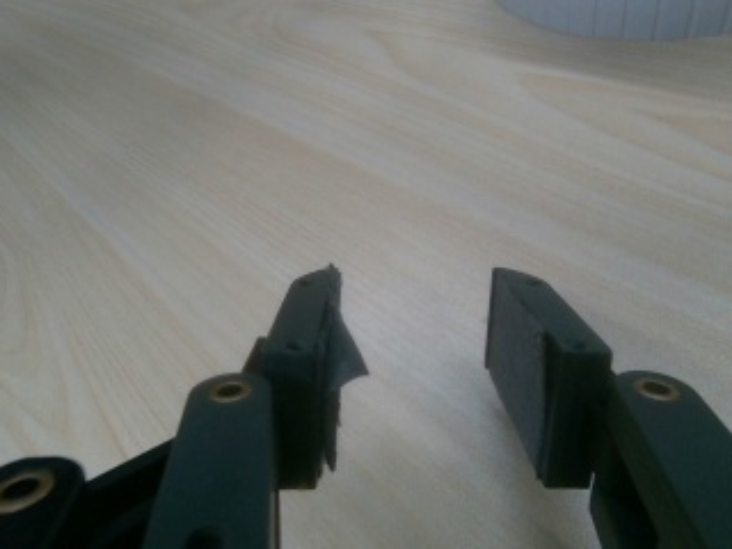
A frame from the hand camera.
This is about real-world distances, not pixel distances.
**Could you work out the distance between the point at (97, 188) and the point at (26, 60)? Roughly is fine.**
20 centimetres

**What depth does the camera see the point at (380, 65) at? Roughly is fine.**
22 centimetres

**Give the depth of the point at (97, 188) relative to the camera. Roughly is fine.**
24 centimetres

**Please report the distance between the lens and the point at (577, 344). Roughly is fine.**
7 centimetres

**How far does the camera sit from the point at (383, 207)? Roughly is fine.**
17 centimetres

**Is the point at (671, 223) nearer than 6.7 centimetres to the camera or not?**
No

